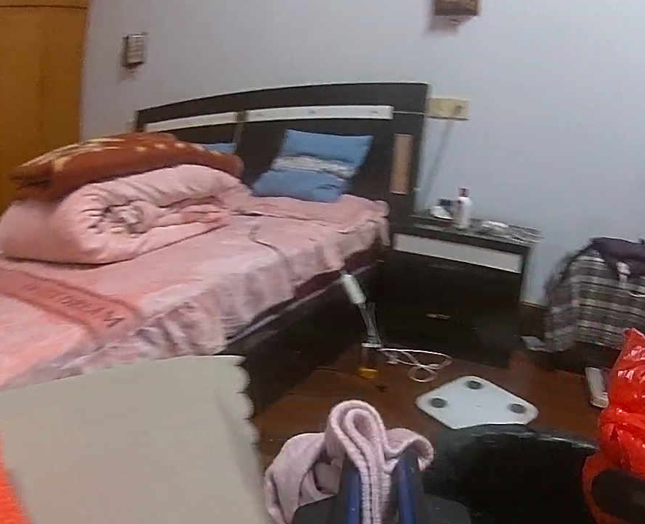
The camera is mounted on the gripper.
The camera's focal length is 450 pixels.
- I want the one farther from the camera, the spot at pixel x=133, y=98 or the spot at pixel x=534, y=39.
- The spot at pixel x=133, y=98
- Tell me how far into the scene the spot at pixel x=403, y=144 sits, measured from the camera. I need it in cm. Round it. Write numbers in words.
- One hundred eighty-one centimetres
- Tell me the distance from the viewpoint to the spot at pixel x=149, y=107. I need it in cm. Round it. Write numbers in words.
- Two hundred sixty-four centimetres
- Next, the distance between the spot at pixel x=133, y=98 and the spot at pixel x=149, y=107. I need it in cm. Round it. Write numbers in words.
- Twenty-two centimetres
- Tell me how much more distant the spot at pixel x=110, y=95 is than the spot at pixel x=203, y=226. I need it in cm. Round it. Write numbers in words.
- One hundred forty-three centimetres
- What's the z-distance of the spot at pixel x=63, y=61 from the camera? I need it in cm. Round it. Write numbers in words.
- Two hundred eighty-one centimetres
